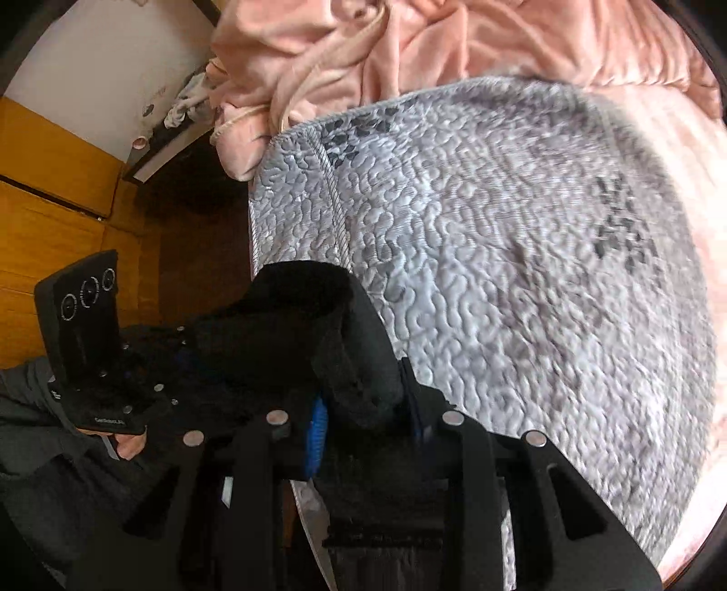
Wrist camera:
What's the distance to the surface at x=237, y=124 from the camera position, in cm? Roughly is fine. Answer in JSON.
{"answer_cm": 33}
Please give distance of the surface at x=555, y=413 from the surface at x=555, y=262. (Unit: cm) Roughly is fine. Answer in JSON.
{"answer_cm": 19}
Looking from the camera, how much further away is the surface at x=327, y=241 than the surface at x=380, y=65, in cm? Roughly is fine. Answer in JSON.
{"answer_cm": 12}
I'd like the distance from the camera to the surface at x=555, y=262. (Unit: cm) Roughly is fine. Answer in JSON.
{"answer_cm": 29}
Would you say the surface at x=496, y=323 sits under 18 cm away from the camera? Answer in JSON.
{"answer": false}
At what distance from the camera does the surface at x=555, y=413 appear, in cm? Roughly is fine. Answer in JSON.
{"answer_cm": 26}
